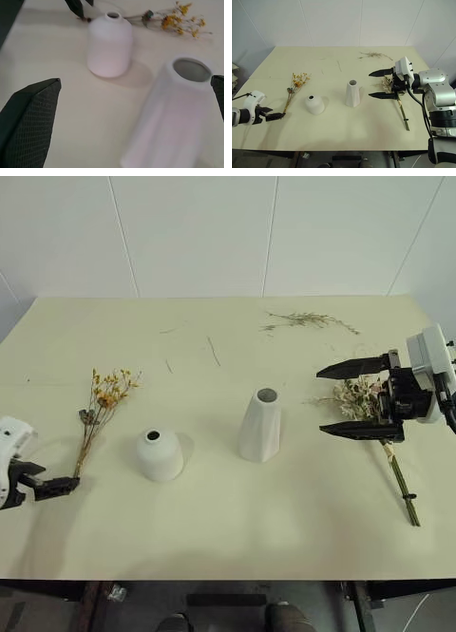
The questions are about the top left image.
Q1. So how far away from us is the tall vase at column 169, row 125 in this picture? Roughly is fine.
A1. The camera sees the tall vase at column 169, row 125 at a depth of 19 cm.

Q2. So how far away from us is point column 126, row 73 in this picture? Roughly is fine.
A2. The camera sees point column 126, row 73 at a depth of 37 cm.

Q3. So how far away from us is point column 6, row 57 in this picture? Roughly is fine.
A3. The camera sees point column 6, row 57 at a depth of 37 cm.

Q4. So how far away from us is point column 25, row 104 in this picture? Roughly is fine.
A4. The camera sees point column 25, row 104 at a depth of 7 cm.

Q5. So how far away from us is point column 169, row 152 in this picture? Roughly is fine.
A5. The camera sees point column 169, row 152 at a depth of 20 cm.

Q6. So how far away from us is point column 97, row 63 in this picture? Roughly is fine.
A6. The camera sees point column 97, row 63 at a depth of 34 cm.

